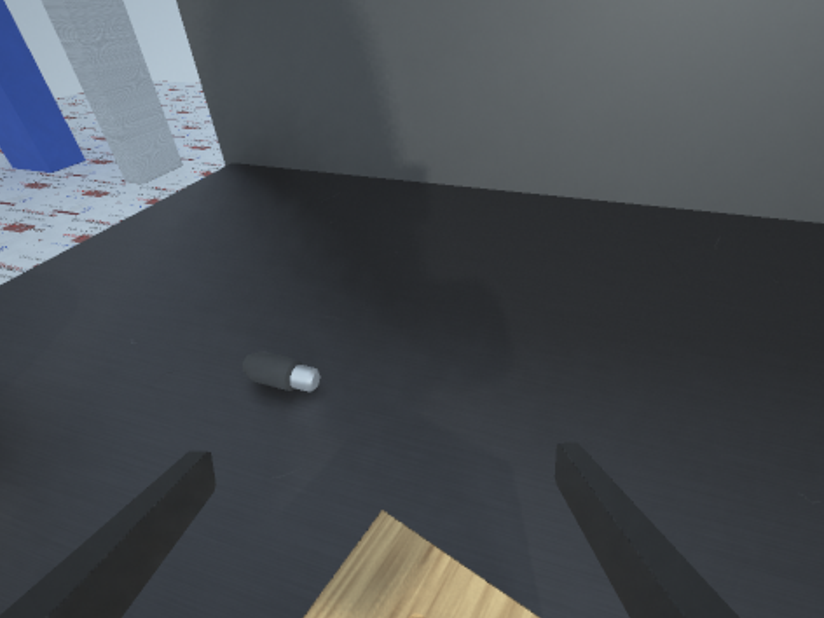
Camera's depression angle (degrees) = 37
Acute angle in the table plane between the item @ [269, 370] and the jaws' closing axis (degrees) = 19
